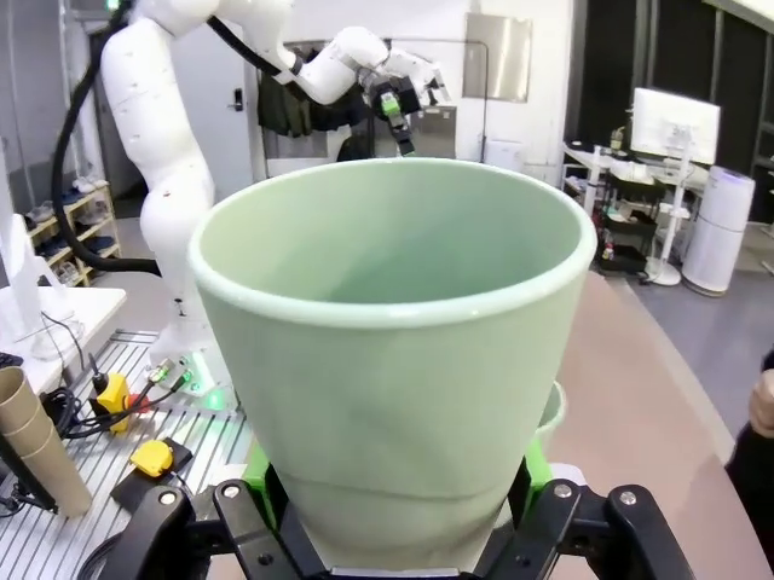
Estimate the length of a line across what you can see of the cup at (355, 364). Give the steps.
Physical size: about 6.1 cm
Opposite edges: (226, 364), (559, 364)
Size in the image = 559 - 226 = 333 px
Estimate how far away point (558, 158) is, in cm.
391.8
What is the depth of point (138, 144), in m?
0.53
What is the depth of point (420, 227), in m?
0.12
